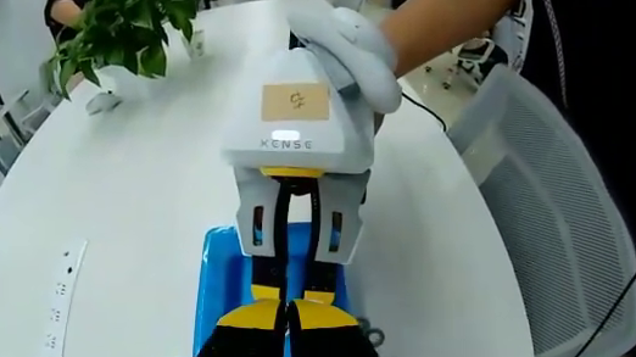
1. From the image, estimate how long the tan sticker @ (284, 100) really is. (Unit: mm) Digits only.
25
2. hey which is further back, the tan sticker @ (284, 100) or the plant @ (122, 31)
plant
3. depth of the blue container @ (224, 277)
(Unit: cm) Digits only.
24.4
